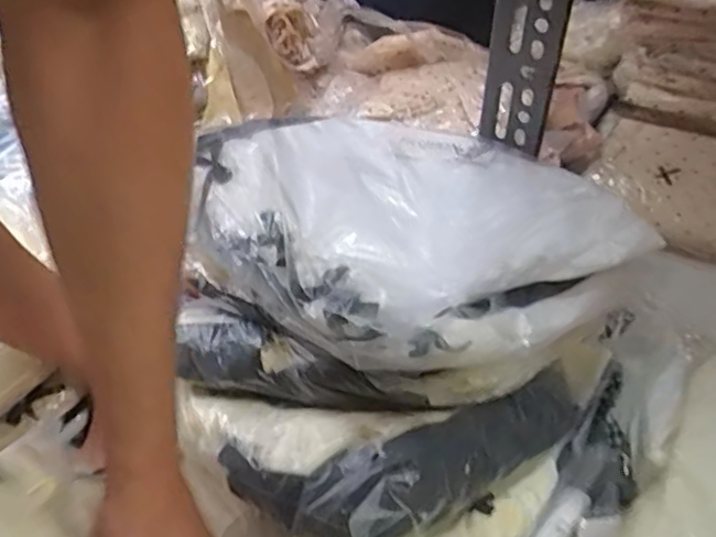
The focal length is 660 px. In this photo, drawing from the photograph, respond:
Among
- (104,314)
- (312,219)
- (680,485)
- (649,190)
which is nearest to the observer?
(104,314)

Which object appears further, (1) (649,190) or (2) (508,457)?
(1) (649,190)

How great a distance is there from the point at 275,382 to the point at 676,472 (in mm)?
281

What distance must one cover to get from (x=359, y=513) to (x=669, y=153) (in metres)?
0.773

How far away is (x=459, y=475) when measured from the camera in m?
0.406

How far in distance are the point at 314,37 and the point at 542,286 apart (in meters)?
0.744

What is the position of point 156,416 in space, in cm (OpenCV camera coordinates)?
(-10.9, 8.0, 35.4)

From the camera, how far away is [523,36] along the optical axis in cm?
52.4

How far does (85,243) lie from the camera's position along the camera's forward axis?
0.331 meters

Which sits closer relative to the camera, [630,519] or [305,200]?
[630,519]

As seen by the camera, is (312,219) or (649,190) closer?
(312,219)

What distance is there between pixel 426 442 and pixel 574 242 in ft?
0.610

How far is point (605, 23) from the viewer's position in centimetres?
118.5

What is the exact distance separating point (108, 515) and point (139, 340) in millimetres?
96

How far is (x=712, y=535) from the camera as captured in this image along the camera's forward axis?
37.2 cm

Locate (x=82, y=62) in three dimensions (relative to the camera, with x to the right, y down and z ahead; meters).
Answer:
(-0.127, -0.095, 0.302)

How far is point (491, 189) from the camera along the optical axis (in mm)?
534

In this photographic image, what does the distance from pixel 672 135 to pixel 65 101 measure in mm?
876

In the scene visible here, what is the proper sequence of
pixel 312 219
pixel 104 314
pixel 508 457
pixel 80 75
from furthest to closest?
pixel 312 219, pixel 508 457, pixel 104 314, pixel 80 75

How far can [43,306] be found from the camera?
613 millimetres

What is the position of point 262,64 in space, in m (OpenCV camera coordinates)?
(-0.148, -0.318, 1.020)

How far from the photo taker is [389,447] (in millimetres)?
419

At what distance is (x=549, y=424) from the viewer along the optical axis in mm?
477
